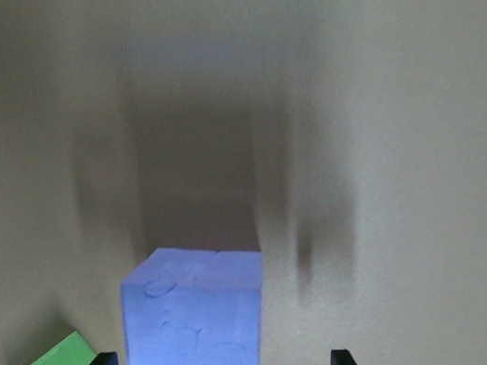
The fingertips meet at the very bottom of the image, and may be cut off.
In the end effector frame, what up/down move lines me up with the purple block? Round it. Up: 3 cm.
On which side, left or right, of the fingers is the purple block? Left.
In this picture, how far from the camera is the purple block? Round it. Approx. 15 cm.
